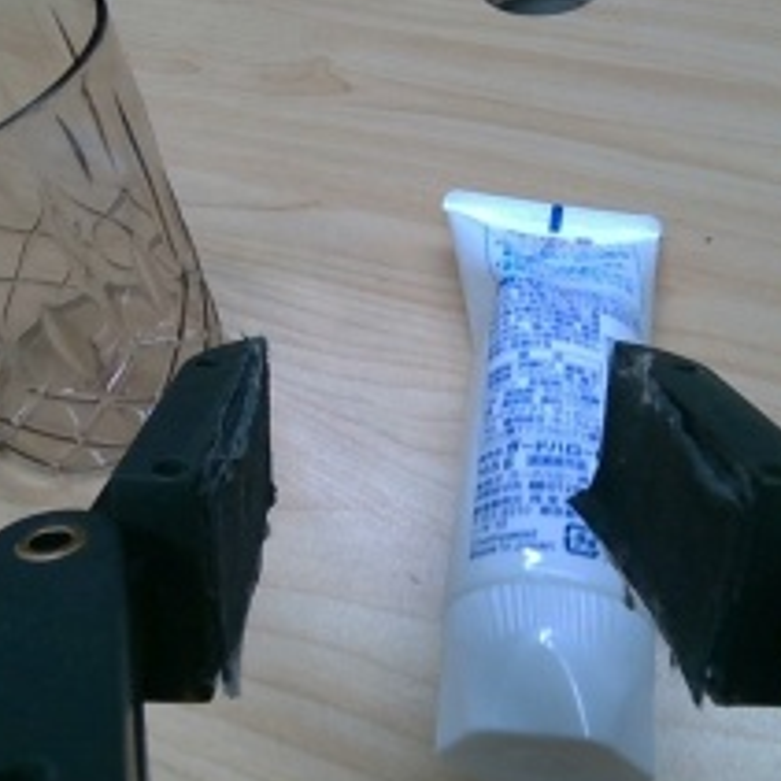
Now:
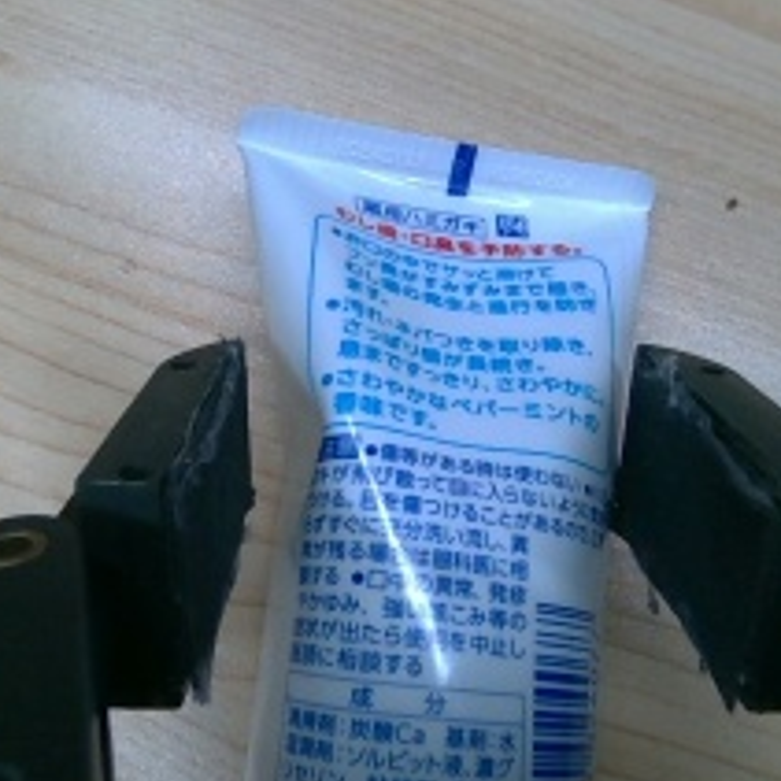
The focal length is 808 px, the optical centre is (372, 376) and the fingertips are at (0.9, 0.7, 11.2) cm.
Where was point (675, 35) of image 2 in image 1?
[668, 173]
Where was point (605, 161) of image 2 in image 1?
[633, 212]
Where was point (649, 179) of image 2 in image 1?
[658, 220]
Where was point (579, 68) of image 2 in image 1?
[615, 190]
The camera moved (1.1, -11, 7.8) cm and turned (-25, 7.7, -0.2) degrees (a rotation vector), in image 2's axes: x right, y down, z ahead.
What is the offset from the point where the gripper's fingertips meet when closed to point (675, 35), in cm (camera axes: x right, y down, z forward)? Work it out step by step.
In image 1: (668, 173)
Lens distortion: small
With the camera's turn undone = (668, 173) rotated by (25, -7.7, 0.2) degrees = (605, -258)
Shift in y = -258 - 35 = -293 px
Pixels from centre = -258 - 376 = -634 px
Depth = (focal length * move down - pixels from centre * move ahead) / shift = (808 * (-11) - (-634) * 7.8) / (-293) = (-8888 - (-4945.2)) / (-293) = -3942.8 / (-293) = 13.5 cm
Right of the camera = (x - centre x) * depth / focal length = (675 - 372) * 13.5 / 808 = 5.1 cm
Down from the camera = (y - centre y) * depth / focal length = (35 - 376) * 13.5 / 808 = -5.7 cm
Offset = (right, down, depth) - fingertips = (5.1, -5.7, 13.5) - (0.9, 0.7, 11.2) = (4.2, -6.4, 2.3) cm
Between the fingers? no
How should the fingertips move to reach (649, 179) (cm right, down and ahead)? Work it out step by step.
In image 1: (658, 220)
Lens distortion: small
With the camera's turn undone = (658, 220) rotated by (25, -7.7, 0.2) degrees = (586, -191)
Shift in y = -191 - 179 = -370 px
Pixels from centre = -191 - 376 = -567 px
Depth = (focal length * move down - pixels from centre * move ahead) / shift = (808 * (-11) - (-567) * 7.8) / (-370) = (-8888 - (-4422.6)) / (-370) = -4465.4 / (-370) = 12.1 cm
Right of the camera = (x - centre x) * depth / focal length = (649 - 372) * 12.1 / 808 = 4.1 cm
Down from the camera = (y - centre y) * depth / focal length = (179 - 376) * 12.1 / 808 = -3.0 cm
Offset = (right, down, depth) - fingertips = (4.1, -3.0, 12.1) - (0.9, 0.7, 11.2) = (3.2, -3.7, 0.9) cm
Between the fingers? no
